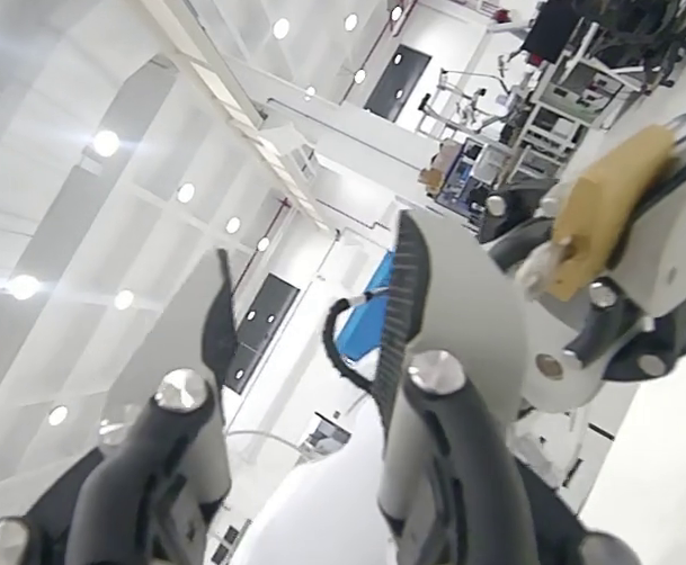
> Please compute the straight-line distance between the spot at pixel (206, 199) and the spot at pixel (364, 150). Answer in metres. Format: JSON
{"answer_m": 1.76}
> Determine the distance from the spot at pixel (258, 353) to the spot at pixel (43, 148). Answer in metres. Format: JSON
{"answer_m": 3.71}
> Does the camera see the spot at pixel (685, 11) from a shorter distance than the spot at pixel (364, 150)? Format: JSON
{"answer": true}
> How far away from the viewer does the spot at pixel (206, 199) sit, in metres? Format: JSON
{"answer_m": 5.68}
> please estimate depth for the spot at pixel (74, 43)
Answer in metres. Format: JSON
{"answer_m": 3.31}
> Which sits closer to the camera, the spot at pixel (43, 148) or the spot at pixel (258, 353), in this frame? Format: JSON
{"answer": "spot at pixel (43, 148)"}
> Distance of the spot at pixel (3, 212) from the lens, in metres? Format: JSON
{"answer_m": 3.39}
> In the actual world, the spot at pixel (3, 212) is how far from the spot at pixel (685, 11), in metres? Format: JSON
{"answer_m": 5.15}
